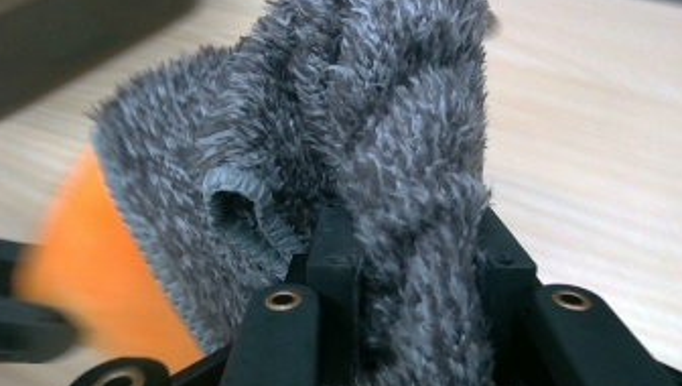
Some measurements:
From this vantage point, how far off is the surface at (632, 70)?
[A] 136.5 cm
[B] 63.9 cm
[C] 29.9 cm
C
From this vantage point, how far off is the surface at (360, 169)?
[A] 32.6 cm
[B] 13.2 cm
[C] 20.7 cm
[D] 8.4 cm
D
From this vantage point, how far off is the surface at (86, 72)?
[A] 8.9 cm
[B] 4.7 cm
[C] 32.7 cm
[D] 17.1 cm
C
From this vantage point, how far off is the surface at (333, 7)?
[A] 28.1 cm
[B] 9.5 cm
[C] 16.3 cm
B
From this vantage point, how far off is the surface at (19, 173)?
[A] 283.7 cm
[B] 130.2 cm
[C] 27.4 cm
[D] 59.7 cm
C
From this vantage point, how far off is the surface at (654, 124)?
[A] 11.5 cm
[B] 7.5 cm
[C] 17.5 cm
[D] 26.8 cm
D
